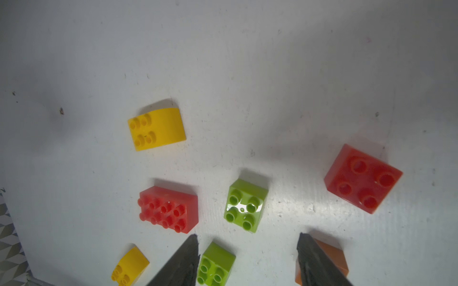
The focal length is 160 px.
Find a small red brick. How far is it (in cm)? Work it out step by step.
Position in the image: (362, 178)
Edges: (349, 201), (374, 157)
Apparent size = √((374 - 349)² + (201 - 157)²) = 51 px
Actual size ≈ 3.0 cm
Depth = focal length × actual size / apparent size = 160 × 3.0 / 51 = 9.4 cm
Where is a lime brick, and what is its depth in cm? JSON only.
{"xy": [215, 265], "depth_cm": 16.1}
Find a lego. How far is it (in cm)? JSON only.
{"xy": [245, 206], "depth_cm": 13.8}
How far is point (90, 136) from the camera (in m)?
0.212
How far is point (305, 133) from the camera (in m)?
0.124
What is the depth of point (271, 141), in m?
0.134
